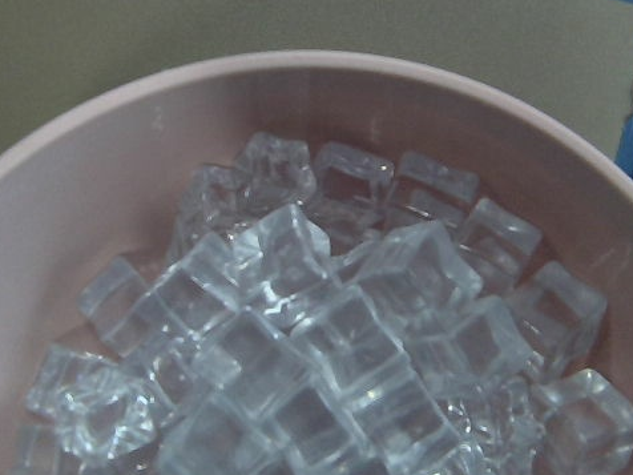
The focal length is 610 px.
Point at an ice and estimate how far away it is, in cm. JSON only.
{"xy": [557, 309], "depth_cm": 17.0}
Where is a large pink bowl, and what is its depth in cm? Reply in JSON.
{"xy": [87, 189], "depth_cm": 15.1}
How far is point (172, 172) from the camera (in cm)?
16.7
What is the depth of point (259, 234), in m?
0.17
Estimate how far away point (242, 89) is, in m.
0.14
